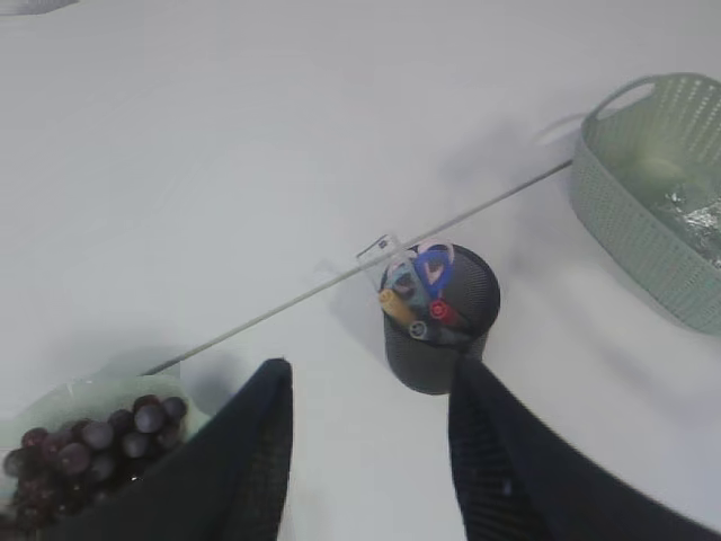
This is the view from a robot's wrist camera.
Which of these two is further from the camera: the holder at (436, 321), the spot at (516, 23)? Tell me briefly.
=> The spot at (516, 23) is further away.
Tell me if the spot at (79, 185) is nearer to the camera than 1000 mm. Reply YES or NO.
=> YES.
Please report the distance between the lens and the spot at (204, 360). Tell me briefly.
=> Roughly 479 mm.
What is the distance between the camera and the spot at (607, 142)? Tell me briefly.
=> Roughly 514 mm from the viewpoint.
